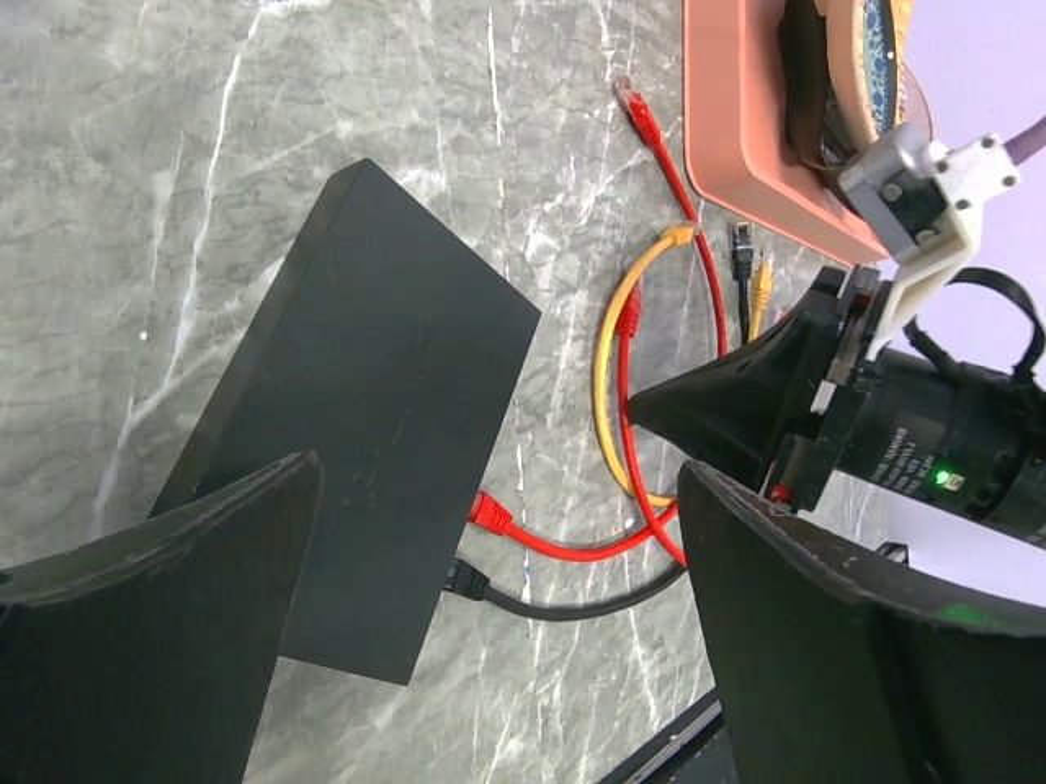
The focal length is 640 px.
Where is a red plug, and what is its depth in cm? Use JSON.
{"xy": [626, 93], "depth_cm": 37.2}
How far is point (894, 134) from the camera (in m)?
0.219
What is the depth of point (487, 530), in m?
0.275
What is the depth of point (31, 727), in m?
0.066
